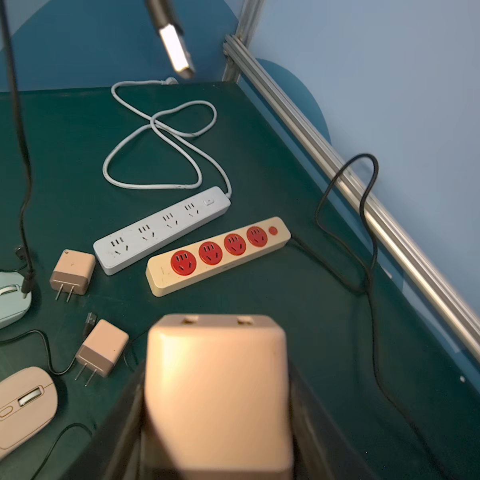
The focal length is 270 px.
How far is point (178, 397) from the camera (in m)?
0.072
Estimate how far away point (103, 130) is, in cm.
54.5
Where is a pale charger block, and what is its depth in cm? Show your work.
Location: (217, 427)
Edge pixels: (144, 396), (288, 397)
Apparent span = √((288 - 144)² + (397 - 396)²) = 144 px
Actual span ≈ 4.0 cm
Distance from the camera = focal length × actual span / apparent span = 270 × 4.0 / 144 = 7.5 cm
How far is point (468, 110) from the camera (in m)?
0.390
